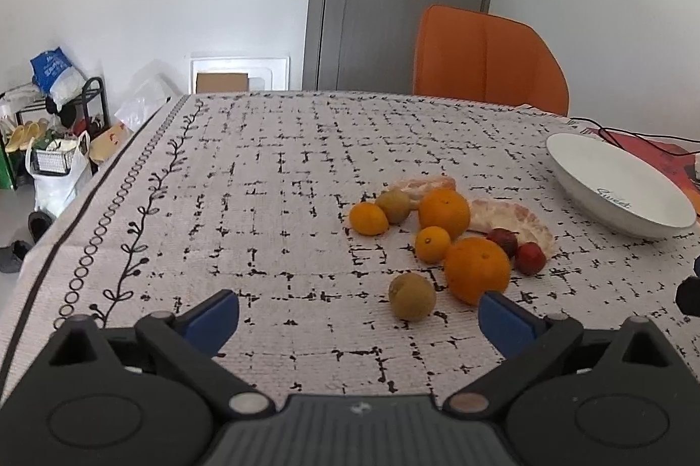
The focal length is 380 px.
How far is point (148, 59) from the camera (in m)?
1.454
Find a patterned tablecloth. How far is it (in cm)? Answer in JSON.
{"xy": [263, 191], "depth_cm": 29.4}
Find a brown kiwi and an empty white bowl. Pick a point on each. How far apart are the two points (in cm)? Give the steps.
Brown kiwi: pixel (412, 297), depth ~ 20.0 cm
Empty white bowl: pixel (621, 192), depth ~ 37.9 cm
Gap across the image ~ 29.8 cm
Depth gap = 37.9 - 20.0 = 17.9 cm
Total distance = sqrt(gap across the image**2 + depth gap**2) = sqrt(29.8**2 + 17.9**2) = 34.8 cm
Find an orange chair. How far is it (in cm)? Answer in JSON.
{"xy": [488, 62], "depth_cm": 85.9}
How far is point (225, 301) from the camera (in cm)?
12.0
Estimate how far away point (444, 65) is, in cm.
76.3
